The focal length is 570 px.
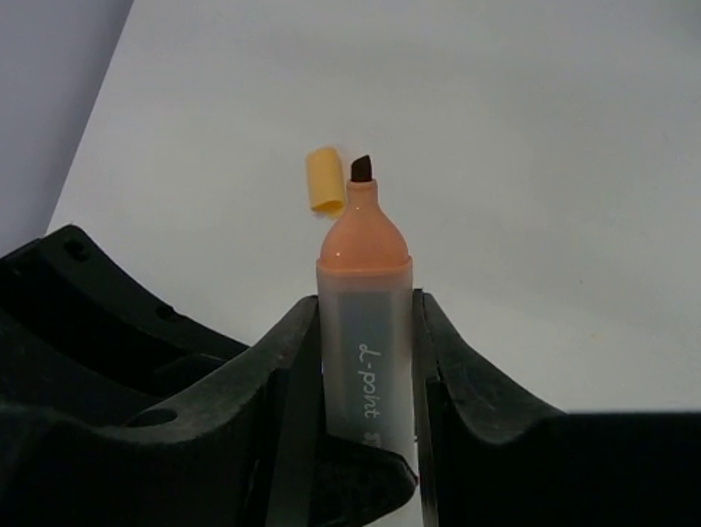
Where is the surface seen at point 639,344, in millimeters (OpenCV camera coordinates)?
(133, 37, 254)

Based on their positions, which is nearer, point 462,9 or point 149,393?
point 149,393

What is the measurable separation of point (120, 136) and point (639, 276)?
473 mm

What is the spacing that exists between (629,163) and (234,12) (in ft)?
1.167

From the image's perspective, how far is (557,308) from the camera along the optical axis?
0.279 metres

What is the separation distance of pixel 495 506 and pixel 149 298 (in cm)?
14.4

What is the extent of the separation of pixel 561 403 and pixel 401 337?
0.544 ft

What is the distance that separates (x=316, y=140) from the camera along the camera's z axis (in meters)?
0.395

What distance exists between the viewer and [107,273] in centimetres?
17.2

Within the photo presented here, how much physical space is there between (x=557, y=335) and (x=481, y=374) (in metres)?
0.202

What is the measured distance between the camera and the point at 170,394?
15.7 centimetres

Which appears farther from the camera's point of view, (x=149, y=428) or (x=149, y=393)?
(x=149, y=393)

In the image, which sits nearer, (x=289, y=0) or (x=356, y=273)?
(x=356, y=273)

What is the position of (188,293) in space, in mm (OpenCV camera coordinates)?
(-123, 23, 446)

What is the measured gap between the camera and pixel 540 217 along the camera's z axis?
0.958 feet

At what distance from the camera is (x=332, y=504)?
5.72 inches

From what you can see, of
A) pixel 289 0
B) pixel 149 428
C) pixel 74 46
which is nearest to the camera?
pixel 149 428

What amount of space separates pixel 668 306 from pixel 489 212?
0.102 metres

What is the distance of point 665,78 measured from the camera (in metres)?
0.266

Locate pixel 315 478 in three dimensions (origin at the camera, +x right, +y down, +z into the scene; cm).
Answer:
(-0.8, 5.2, 14.1)

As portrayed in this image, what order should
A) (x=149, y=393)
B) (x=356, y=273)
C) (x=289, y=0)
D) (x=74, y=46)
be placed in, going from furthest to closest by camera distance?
(x=74, y=46) > (x=289, y=0) > (x=149, y=393) > (x=356, y=273)

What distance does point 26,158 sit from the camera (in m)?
0.578

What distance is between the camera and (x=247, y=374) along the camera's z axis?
0.095 metres
